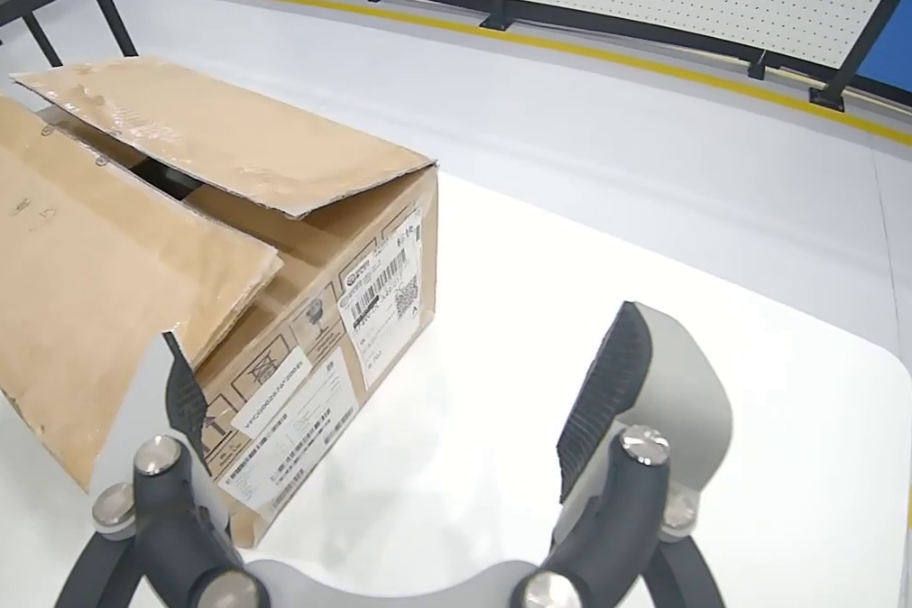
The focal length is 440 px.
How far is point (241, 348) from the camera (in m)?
0.194
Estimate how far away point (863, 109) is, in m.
1.616
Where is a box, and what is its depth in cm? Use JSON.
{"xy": [133, 268], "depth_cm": 21.2}
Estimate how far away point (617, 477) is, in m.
0.071
